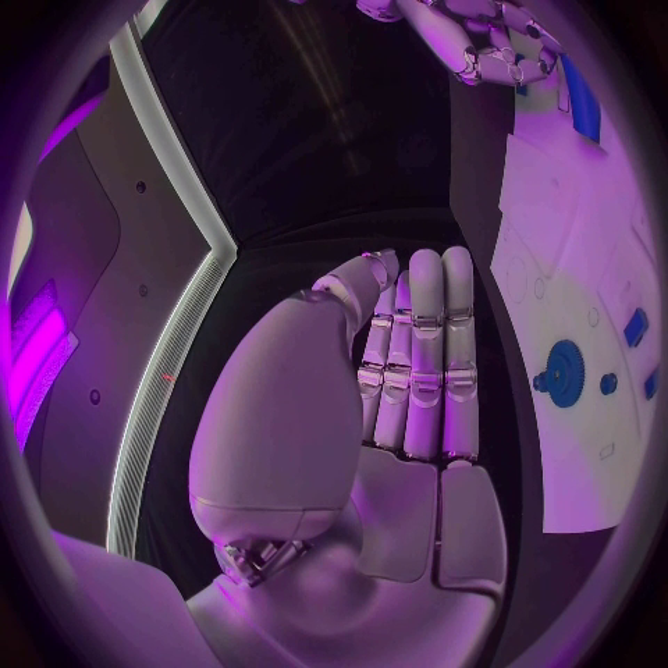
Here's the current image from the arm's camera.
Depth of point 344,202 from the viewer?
1.29 m
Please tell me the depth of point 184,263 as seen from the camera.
1.66 m
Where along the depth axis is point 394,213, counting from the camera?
1.08 m
